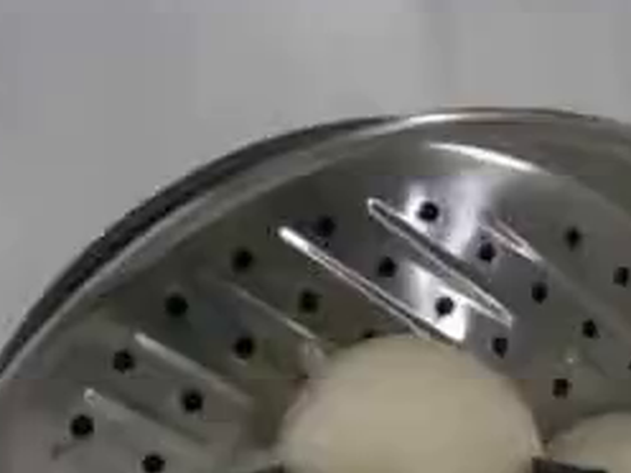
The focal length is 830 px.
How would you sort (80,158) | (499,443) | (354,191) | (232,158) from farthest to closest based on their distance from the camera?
(80,158), (354,191), (232,158), (499,443)

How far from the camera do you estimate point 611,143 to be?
202 mm

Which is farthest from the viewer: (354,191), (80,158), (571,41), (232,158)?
(571,41)

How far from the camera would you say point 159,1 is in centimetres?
39.0

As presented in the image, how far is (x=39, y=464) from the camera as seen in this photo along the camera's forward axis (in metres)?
0.25

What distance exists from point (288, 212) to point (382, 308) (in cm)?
4.4

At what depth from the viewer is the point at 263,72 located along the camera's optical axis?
402mm

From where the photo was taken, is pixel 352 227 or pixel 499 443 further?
pixel 352 227

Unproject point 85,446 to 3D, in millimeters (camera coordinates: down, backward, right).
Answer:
(63, -252, -69)

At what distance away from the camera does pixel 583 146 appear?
20.3 cm

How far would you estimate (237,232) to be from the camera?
0.842 feet

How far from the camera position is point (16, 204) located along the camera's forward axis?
1.252ft

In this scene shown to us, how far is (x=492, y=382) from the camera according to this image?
20.8 cm

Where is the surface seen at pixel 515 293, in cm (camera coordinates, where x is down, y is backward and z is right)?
(2.0, -27.8, 6.8)

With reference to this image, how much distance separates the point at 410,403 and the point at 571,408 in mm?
110

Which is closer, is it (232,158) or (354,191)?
(232,158)

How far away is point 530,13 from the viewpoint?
43.0 cm

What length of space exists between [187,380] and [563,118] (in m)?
0.14

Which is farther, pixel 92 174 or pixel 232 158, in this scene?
pixel 92 174

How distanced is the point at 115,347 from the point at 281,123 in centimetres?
18.2

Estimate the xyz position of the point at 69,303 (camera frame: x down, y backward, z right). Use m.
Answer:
(0.018, -0.226, -0.065)

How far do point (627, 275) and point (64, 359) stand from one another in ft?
0.62

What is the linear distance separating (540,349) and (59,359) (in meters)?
0.16
